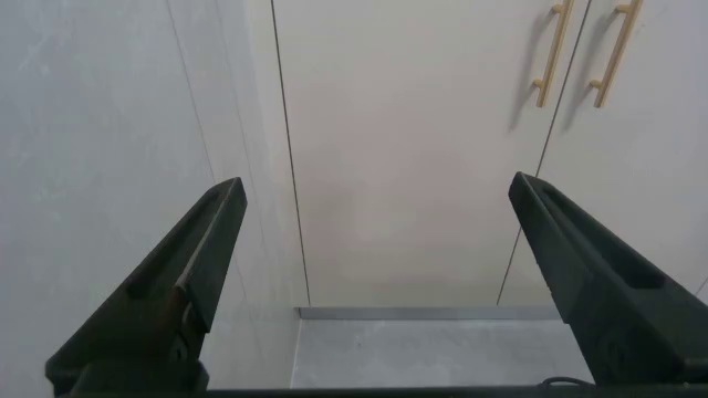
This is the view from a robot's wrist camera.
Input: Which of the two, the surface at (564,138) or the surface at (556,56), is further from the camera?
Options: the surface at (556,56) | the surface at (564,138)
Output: the surface at (564,138)
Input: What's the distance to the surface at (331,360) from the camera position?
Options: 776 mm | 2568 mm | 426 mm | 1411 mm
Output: 776 mm
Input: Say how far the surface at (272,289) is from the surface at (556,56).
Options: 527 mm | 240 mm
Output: 527 mm
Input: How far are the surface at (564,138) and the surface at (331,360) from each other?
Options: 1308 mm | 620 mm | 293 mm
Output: 620 mm
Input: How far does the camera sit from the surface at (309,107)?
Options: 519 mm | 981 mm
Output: 519 mm
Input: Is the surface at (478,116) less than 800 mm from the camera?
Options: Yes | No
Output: Yes
